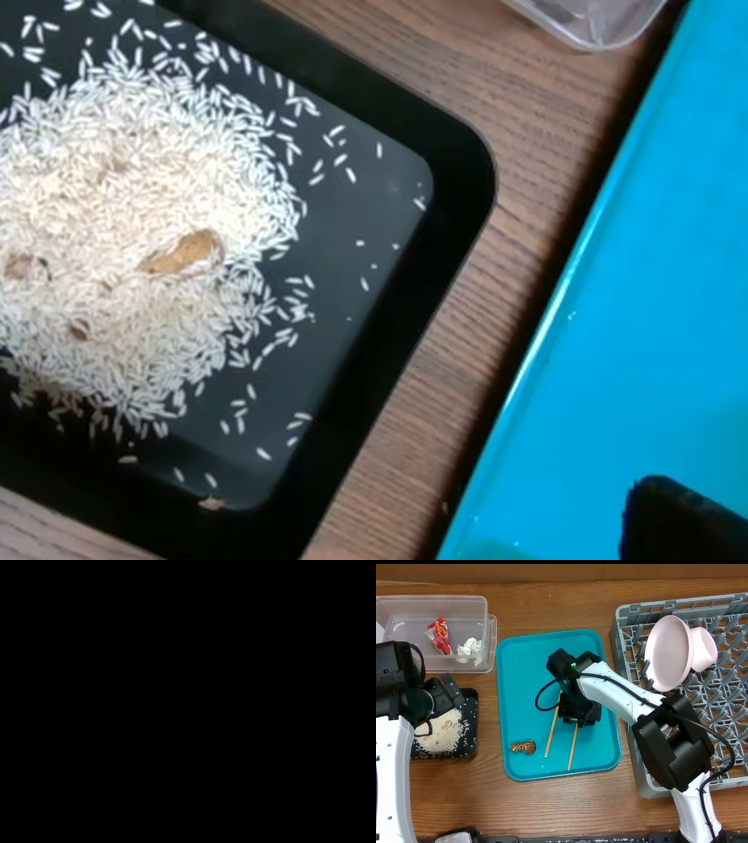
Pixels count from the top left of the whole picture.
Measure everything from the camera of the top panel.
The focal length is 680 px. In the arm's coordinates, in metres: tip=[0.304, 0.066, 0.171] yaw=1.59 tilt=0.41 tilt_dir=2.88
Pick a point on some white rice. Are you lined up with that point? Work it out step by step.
White rice: pixel (127, 232)
Going straight down, the gripper lands at: (249, 321)
Error right in the image ≈ -0.045 m
Error up in the image ≈ 0.035 m
Image right, in the arm's axes = (cos(yaw), sin(yaw)) = (cos(1.59), sin(1.59)) = (-0.019, 1.000)
Image up, in the arm's axes = (-sin(yaw), cos(yaw)) = (-1.000, -0.019)
Move = error right × image right + error up × image up = -0.045 × (-0.019, 1.000) + 0.035 × (-1.000, -0.019) = (-0.034, -0.046) m
Target = tip + move = (0.304, 0.066) + (-0.034, -0.046) = (0.270, 0.020) m
Distance to move = √((-0.034)² + (-0.046)²) = 0.057 m
Lined up (within 0.02 m)? 0.057 ≥ 0.02, so no
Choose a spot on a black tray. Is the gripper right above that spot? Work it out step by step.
Black tray: pixel (458, 183)
Going straight down, the gripper lands at: (249, 321)
Error right in the image ≈ 0.078 m
Error up in the image ≈ 0.056 m
Image right, in the arm's axes = (cos(yaw), sin(yaw)) = (cos(1.59), sin(1.59)) = (-0.019, 1.000)
Image up, in the arm's axes = (-sin(yaw), cos(yaw)) = (-1.000, -0.019)
Move = error right × image right + error up × image up = 0.078 × (-0.019, 1.000) + 0.056 × (-1.000, -0.019) = (-0.057, 0.077) m
Target = tip + move = (0.304, 0.066) + (-0.057, 0.077) = (0.247, 0.143) m
Distance to move = √((-0.057)² + 0.077²) = 0.096 m
Lined up (within 0.02 m)? 0.096 ≥ 0.02, so no
